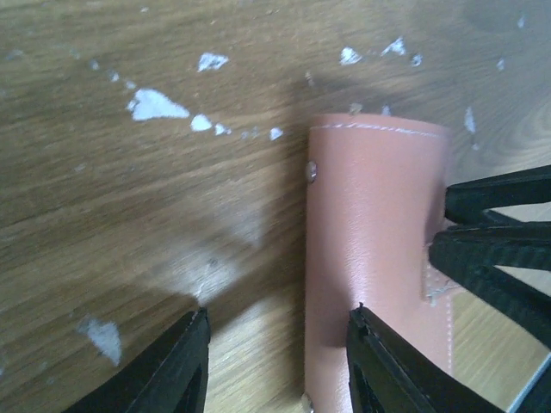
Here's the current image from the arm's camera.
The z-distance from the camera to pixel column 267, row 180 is 10.2 centimetres.
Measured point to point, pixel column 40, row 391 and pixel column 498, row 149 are 21.2 centimetres apart.
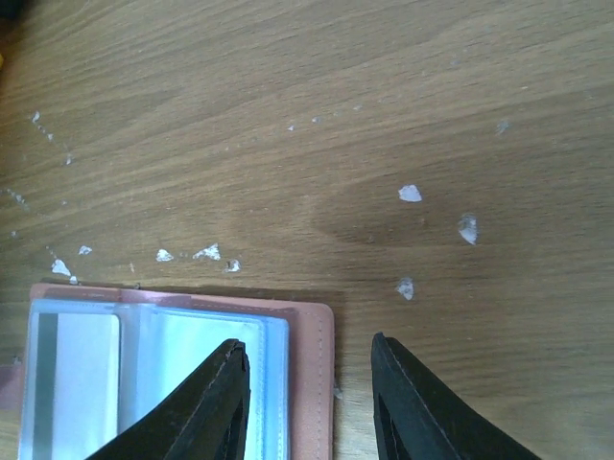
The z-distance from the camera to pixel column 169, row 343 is 15.2 centimetres.
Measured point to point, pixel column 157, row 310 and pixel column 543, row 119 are 15.6 centimetres apart.
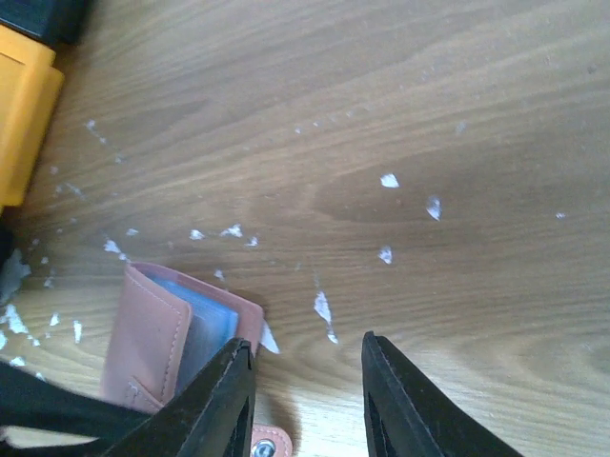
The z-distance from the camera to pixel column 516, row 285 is 13.4 centimetres.
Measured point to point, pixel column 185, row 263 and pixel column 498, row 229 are 15.1 centimetres apart.
